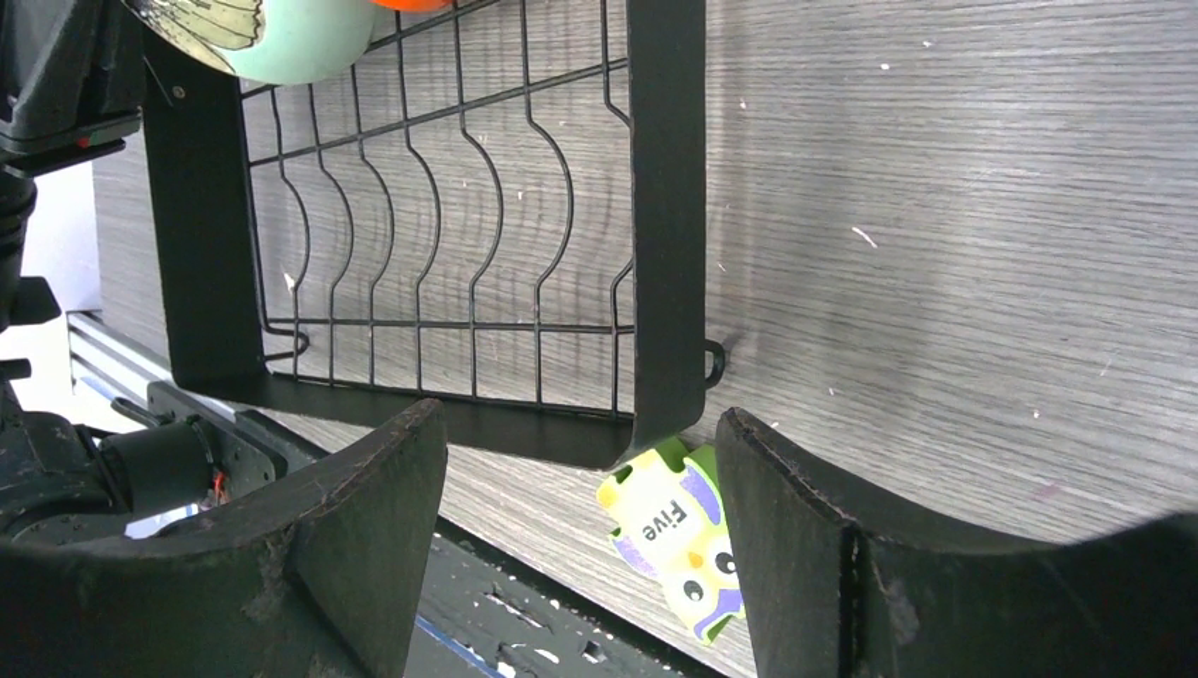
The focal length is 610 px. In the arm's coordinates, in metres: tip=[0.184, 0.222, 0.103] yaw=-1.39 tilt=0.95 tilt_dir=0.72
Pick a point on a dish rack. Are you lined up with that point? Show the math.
Dish rack: at (430, 243)
Where the gripper would land, going straight down: (651, 398)
Gap right in the image ~ -0.156 m
Gap up in the image ~ 0.053 m
Image right, in the arm's axes = (cos(yaw), sin(yaw)) = (cos(-1.39), sin(-1.39)) = (0.180, -0.984)
Image up, in the arm's axes = (-sin(yaw), cos(yaw)) = (0.984, 0.180)
Move = gap right * image right + gap up * image up = -0.156 * (0.180, -0.984) + 0.053 * (0.984, 0.180) = (0.024, 0.163) m
New position = tip + move = (0.184, 0.222) + (0.024, 0.163) = (0.208, 0.385) m
Distance to move = sqrt(0.024**2 + 0.163**2) = 0.165 m
Lined up (within 0.02 m)? 0.165 >= 0.02, so no
